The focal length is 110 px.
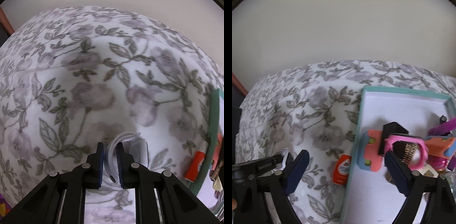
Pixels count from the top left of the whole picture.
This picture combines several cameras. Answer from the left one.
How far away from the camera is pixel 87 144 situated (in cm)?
13.5

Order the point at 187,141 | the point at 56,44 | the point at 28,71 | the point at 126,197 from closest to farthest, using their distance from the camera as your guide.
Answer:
the point at 126,197 → the point at 187,141 → the point at 28,71 → the point at 56,44

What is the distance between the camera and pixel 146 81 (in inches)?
6.26

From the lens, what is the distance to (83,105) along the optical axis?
0.148m

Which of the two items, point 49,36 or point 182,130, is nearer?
point 182,130

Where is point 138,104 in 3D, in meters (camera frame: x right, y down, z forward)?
(0.037, -0.010, 0.150)

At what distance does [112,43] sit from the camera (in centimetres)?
17.8

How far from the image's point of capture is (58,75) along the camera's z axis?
0.158 meters

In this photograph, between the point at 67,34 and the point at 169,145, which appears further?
the point at 67,34

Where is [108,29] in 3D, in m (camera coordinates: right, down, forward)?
(-0.005, -0.194, 0.192)

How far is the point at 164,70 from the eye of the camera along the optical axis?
166 mm

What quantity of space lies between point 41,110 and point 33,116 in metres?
0.019

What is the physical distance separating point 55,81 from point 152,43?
0.675ft

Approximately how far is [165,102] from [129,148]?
0.090 meters

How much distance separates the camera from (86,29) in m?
0.193

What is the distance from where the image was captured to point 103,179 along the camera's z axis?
12.4cm
